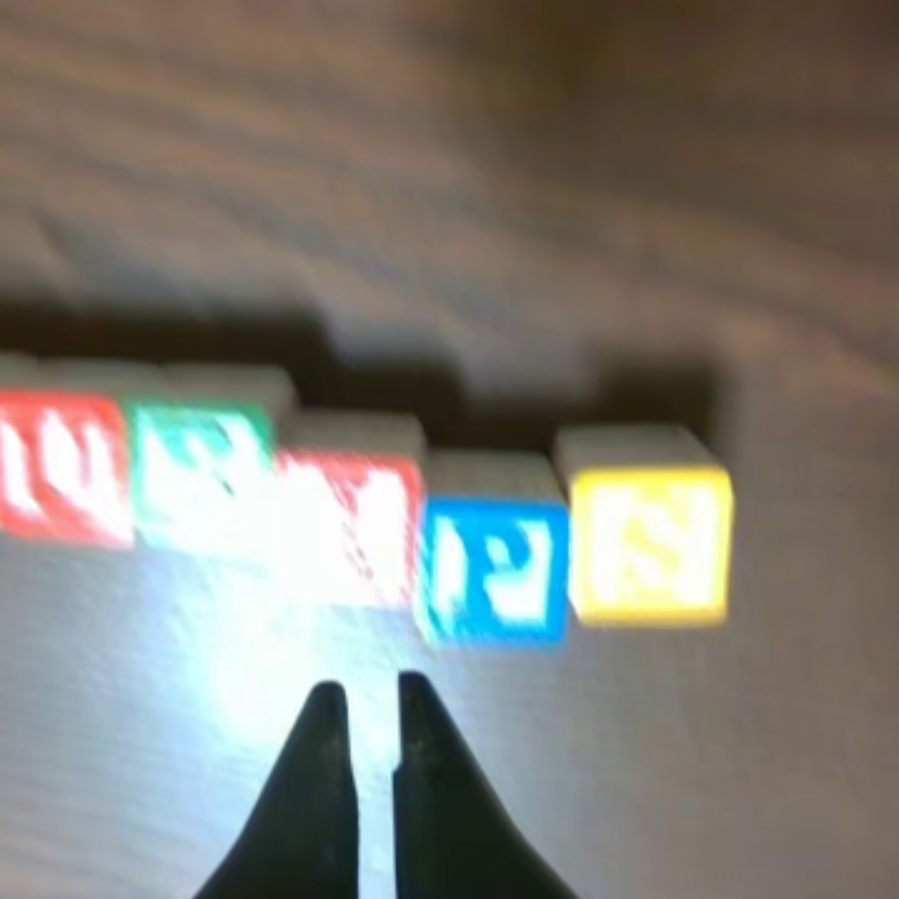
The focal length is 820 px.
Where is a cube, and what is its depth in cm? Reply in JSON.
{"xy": [649, 484], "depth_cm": 15.6}
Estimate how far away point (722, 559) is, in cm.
16.1
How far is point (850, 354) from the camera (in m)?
0.174
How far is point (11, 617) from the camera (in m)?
0.217
